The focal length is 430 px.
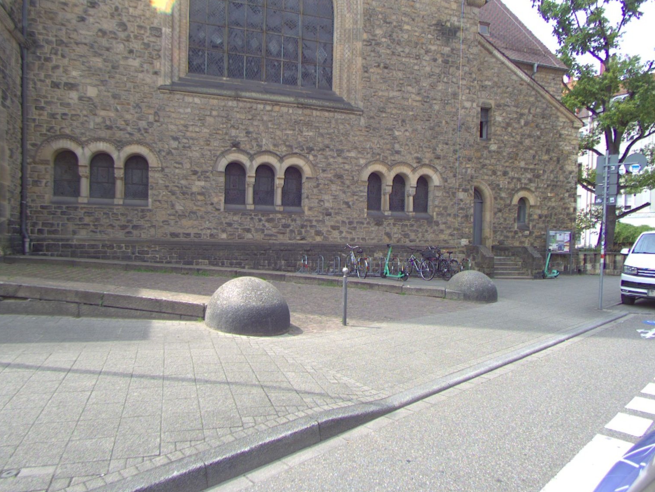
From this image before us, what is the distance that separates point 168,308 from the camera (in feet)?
20.9

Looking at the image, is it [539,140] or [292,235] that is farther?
[539,140]

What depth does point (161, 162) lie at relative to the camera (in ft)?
44.1

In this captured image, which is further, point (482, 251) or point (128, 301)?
point (482, 251)

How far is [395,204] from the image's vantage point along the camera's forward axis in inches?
668

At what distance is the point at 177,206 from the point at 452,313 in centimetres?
914

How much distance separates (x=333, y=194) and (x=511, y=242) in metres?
9.05

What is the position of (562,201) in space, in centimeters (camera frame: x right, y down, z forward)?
(1068, -197, 2072)

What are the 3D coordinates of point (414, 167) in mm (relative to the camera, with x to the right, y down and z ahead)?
(3299, -2874, 16749)

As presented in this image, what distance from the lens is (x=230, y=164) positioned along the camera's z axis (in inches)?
579

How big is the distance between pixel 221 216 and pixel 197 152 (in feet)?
7.10

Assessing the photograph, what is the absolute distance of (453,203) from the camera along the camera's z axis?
57.2 feet

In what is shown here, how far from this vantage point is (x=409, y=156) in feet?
54.8

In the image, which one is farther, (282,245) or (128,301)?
(282,245)

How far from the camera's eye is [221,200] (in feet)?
46.5

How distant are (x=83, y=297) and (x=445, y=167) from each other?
14.3 metres

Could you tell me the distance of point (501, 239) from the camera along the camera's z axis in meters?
19.6

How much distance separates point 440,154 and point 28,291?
14.7 meters

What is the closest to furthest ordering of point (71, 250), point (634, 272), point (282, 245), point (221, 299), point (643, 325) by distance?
point (221, 299)
point (643, 325)
point (634, 272)
point (71, 250)
point (282, 245)

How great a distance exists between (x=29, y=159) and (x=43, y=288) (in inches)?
321

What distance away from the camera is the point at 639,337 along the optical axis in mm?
7577

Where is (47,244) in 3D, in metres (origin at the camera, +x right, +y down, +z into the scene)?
(-8.43, -0.05, 12.24)

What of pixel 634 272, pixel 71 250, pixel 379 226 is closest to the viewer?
pixel 634 272
